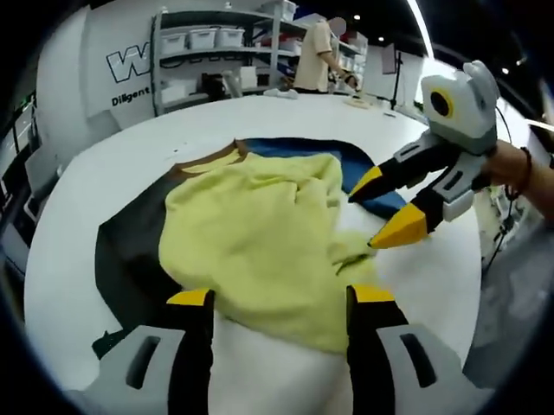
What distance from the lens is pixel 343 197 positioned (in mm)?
241

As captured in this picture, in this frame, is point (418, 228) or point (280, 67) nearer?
point (418, 228)

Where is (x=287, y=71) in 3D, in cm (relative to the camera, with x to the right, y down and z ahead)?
(12.0, -244.7, 264.5)

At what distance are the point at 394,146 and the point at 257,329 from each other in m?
0.56

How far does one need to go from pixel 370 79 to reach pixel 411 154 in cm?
502.5

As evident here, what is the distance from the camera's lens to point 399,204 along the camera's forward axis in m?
0.22

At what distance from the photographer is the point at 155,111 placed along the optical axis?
5.605 ft

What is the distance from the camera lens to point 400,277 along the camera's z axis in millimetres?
150

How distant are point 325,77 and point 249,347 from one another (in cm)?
169.9

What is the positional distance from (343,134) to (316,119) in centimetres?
14.6

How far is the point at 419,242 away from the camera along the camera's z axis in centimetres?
18.4

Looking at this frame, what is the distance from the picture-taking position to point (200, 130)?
1.455ft

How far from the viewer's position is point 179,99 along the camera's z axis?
1.44 metres

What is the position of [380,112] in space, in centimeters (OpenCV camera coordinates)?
(66.8, -63.7, 98.7)

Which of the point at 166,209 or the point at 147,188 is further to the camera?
the point at 147,188

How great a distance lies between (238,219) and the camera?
18.4 centimetres

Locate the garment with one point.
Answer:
[251, 233]

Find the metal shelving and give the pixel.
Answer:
[156,60]

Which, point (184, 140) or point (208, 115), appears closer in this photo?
point (184, 140)
